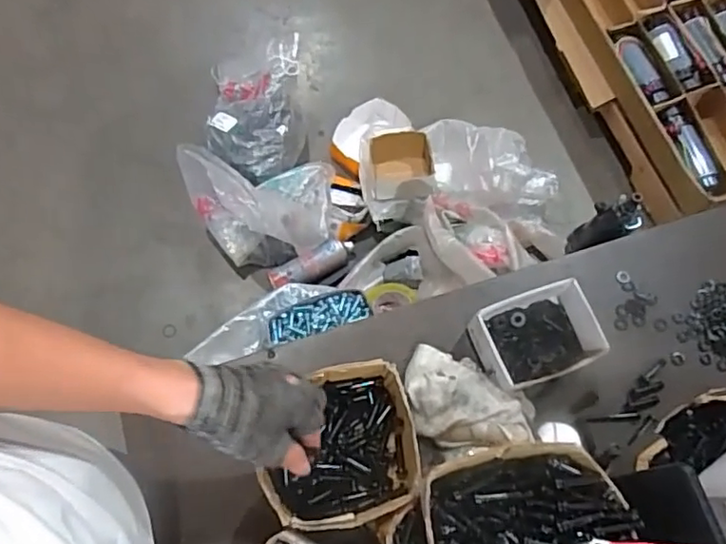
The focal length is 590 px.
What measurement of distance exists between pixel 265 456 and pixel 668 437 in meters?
0.39

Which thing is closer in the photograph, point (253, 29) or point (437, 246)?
point (437, 246)

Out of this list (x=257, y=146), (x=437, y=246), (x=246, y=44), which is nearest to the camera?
(x=437, y=246)

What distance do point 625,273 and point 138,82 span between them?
1.35m

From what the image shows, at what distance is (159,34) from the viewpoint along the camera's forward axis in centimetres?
158.0

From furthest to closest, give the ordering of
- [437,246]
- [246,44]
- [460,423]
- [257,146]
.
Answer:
[246,44], [257,146], [437,246], [460,423]

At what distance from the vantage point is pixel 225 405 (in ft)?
1.46

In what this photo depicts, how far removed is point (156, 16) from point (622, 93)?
4.039 ft

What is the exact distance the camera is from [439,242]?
0.94 m

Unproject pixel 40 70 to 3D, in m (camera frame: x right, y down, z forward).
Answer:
(-0.862, -0.537, 1.585)

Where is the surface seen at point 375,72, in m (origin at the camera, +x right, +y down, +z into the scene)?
(0.035, -0.546, 1.627)

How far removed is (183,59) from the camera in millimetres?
1541

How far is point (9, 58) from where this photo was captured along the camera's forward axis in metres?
1.56

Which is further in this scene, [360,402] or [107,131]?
[107,131]

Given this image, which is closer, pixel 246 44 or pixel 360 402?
pixel 360 402

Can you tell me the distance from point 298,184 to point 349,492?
903 millimetres

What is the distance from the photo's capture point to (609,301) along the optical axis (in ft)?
2.32

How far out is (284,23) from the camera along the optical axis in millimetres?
1621

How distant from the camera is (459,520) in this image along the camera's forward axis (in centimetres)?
48.8

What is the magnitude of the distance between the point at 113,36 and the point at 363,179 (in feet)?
2.61

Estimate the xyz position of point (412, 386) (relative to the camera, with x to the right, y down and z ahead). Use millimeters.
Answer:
(52, 120, 620)

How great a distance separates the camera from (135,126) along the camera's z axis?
1.59m
